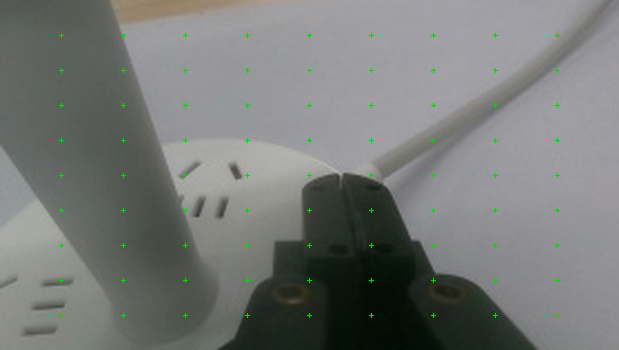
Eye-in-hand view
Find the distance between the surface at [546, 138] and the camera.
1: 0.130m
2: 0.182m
2
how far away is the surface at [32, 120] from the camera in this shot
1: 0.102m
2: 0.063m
2
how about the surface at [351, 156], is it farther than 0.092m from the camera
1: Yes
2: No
1
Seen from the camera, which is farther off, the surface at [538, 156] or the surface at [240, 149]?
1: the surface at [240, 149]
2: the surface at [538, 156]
2
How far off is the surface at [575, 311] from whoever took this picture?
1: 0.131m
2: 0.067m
1
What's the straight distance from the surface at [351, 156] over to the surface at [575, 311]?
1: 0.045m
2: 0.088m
2
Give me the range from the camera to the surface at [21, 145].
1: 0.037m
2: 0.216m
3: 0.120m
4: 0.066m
4
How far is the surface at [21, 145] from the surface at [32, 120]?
0.005m.
